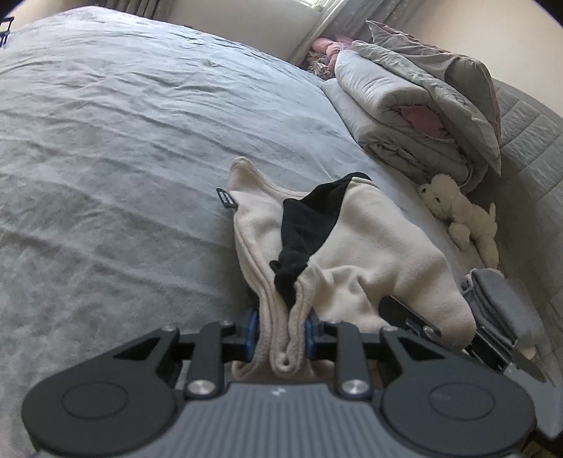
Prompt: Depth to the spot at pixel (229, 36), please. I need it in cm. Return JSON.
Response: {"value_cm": 167.6}

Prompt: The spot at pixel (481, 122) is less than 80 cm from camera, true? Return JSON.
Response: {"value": true}

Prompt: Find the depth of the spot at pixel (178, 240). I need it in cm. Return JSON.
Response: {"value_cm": 20.8}

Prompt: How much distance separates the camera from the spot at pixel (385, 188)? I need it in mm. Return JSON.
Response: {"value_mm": 517}

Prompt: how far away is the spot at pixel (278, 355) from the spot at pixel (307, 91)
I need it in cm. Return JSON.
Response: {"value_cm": 92.4}

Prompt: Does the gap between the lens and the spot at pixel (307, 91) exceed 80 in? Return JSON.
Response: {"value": false}

